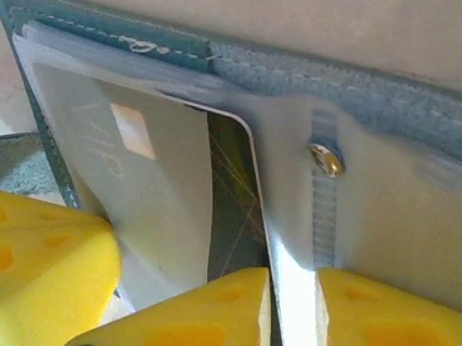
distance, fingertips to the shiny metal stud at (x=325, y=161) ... 0.033 m
